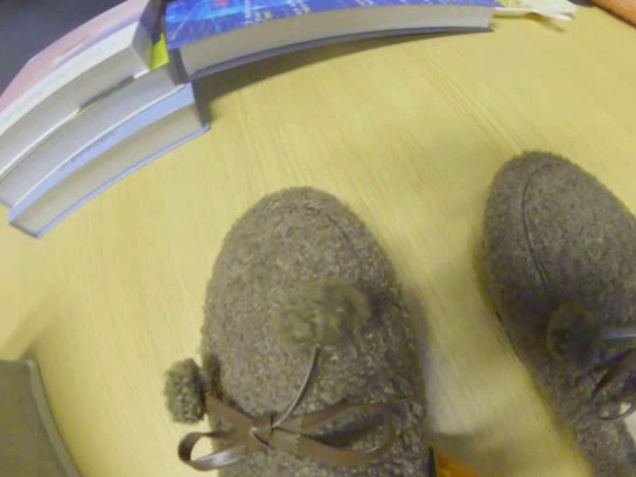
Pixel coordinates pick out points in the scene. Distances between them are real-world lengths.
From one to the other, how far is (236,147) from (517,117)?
0.600ft

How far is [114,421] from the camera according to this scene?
172mm

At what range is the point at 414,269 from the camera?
0.18 metres

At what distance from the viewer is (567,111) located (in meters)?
0.22

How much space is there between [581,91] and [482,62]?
8.1cm

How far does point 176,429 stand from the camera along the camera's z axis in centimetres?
16.2

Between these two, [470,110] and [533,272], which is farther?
[470,110]

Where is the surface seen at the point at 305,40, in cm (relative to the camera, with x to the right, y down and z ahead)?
(-2.1, -16.9, 24.8)

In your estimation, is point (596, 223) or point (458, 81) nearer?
point (596, 223)

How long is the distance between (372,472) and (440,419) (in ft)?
0.23

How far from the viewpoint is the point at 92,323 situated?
0.20 meters

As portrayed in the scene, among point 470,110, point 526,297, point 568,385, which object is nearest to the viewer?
point 568,385

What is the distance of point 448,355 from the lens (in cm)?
15.6

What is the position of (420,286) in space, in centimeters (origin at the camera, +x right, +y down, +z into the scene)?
(4.8, 2.5, 17.4)

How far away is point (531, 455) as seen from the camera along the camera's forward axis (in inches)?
4.92

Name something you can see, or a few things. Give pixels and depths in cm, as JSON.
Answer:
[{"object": "pale wooden table", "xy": [388, 151], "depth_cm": 21.9}]

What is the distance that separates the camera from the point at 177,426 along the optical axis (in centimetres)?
16.3

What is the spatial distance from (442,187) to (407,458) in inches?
6.19
